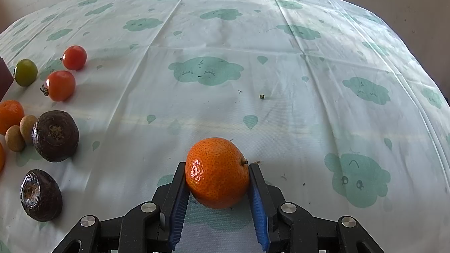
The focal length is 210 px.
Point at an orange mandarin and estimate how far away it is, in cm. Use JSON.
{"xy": [217, 171], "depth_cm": 9.7}
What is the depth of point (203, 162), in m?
0.100
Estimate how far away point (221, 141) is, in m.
0.110
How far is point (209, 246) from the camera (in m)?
0.098
